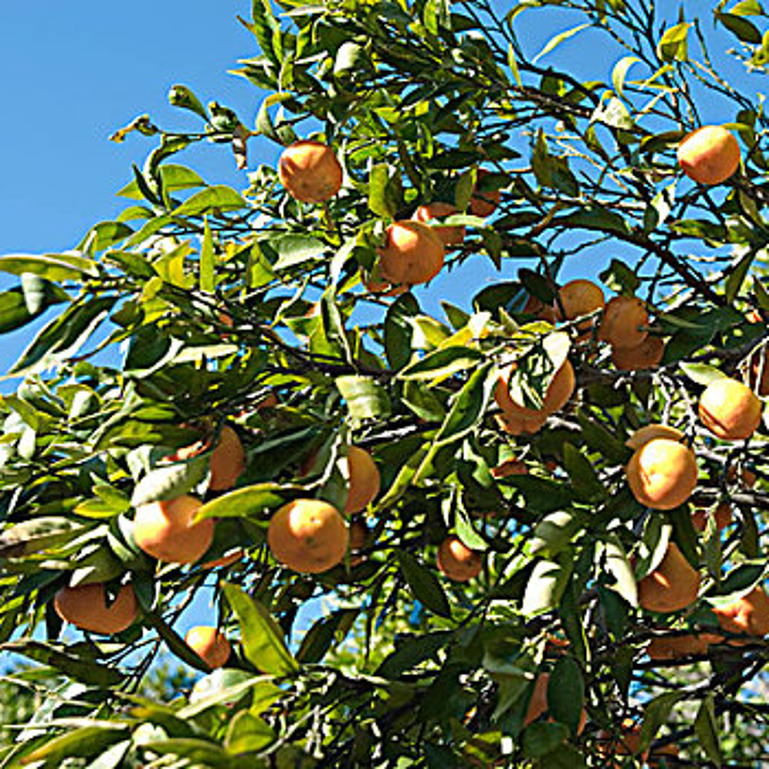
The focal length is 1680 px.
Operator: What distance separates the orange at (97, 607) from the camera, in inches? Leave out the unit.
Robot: 52.4
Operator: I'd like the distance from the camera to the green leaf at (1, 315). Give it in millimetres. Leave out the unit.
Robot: 1220
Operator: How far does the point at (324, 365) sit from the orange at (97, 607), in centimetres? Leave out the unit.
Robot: 26.6
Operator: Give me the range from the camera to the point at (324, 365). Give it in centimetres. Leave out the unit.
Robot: 138.6
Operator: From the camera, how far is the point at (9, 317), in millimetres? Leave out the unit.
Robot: 1225
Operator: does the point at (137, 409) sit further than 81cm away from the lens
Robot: yes
